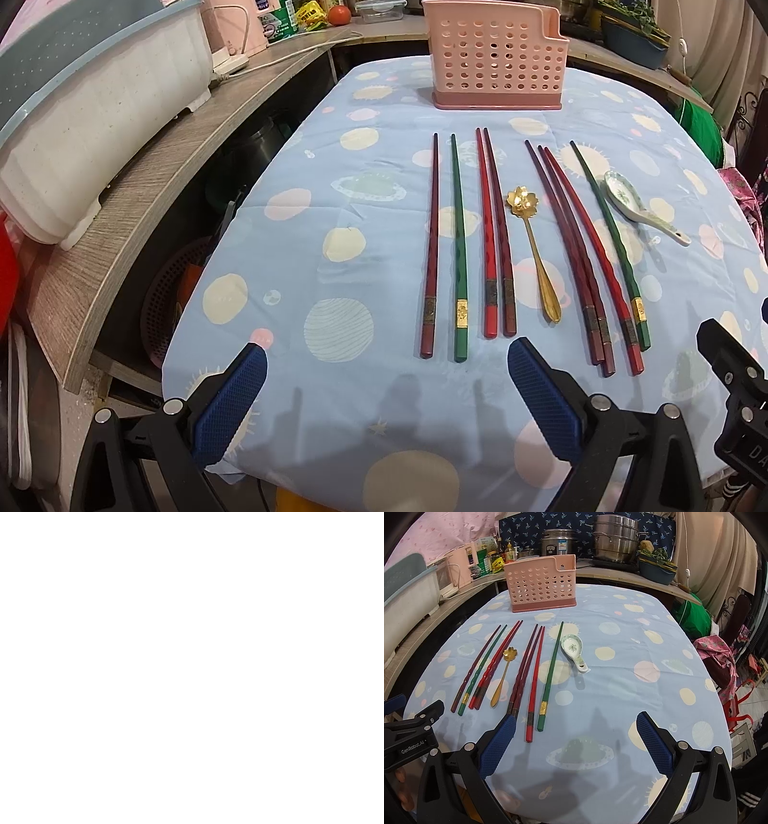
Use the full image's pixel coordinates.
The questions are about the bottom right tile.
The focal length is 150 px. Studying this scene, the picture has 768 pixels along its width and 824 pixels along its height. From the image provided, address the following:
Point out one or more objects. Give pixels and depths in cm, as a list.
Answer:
- blue patterned tablecloth (624, 646): 26.6 cm
- gold flower-headed spoon (502, 677): 22.1 cm
- white ceramic spoon (575, 650): 25.8 cm
- pink perforated utensil holder (542, 584): 31.8 cm

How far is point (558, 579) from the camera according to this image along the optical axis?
0.315 meters

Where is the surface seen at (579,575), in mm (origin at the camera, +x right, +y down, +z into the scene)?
(10, -438, 560)

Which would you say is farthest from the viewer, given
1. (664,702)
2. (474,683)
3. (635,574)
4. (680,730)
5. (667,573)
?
(635,574)

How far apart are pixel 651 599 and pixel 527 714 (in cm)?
56.5

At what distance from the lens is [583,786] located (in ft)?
0.413

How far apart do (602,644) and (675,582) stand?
3.076 ft

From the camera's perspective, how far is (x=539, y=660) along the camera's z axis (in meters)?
0.241

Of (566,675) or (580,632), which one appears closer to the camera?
(566,675)

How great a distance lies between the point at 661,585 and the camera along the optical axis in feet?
1.892

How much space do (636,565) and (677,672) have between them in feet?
2.603

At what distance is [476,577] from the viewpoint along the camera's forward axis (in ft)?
1.961

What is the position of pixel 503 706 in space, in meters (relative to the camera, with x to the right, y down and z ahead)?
(-0.104, 0.046, 0.189)

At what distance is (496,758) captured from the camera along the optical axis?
70 mm

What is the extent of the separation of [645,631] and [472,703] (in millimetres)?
368

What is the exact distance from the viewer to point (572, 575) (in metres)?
0.314

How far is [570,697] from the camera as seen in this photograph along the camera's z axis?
20.0 cm

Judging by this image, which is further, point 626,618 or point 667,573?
point 667,573
